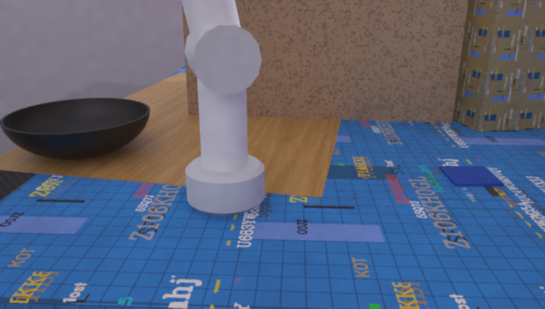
(1) How far back from the lens is the bowl at x=74, y=121? [cm]
Solution: 60.5
(2) what is distance of the tile at x=470, y=176 to the camera
[cm]
Solution: 47.6
(3) Is distance camera to pixel x=190, y=134 smaller than 100 centimeters? True or false?
Solution: True.
(4) depth from camera for pixel x=219, y=131
[cm]
Solution: 38.7
(5) Which object has the greater depth, pixel x=249, y=171 or pixel x=501, y=58?
Solution: pixel x=501, y=58
